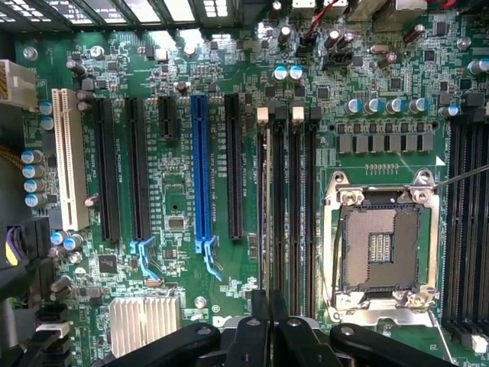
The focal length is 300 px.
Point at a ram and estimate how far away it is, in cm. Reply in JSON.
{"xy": [265, 207], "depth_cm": 19.7}
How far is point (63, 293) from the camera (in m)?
0.199
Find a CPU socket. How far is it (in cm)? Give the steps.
Position in the image: (380, 245)
Opposite edges: (379, 320), (380, 186)
Size in pixels = √((380 − 379)² + (320 − 186)²) = 134 px
Physical size ≈ 8.7 cm
Distance = focal length × physical size ÷ size in pixels = 300 × 8.7 ÷ 134 = 19.5 cm
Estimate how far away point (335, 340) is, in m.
0.091
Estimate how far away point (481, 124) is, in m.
0.186
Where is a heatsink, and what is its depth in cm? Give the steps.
Position in the image: (145, 321)
Opposite edges: (110, 328), (180, 322)
Size in pixels = √((180 − 110)² + (328 − 322)²) = 70 px
Physical size ≈ 4.6 cm
Distance = focal length × physical size ÷ size in pixels = 300 × 4.6 ÷ 70 = 19.7 cm
